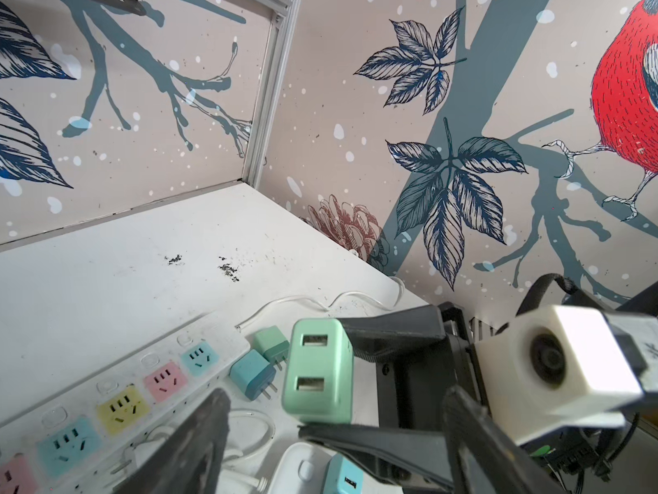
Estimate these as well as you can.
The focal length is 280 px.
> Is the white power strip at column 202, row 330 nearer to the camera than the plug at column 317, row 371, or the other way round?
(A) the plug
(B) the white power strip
(A) the plug
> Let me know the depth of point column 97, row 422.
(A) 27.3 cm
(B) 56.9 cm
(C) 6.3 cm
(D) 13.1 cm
(A) 27.3 cm
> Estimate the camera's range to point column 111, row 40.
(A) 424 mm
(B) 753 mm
(A) 424 mm
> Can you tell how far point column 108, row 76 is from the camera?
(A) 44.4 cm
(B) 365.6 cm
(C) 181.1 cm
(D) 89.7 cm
(A) 44.4 cm
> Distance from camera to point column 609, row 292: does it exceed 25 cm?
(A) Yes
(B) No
(A) Yes
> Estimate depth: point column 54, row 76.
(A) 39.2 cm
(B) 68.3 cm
(A) 39.2 cm
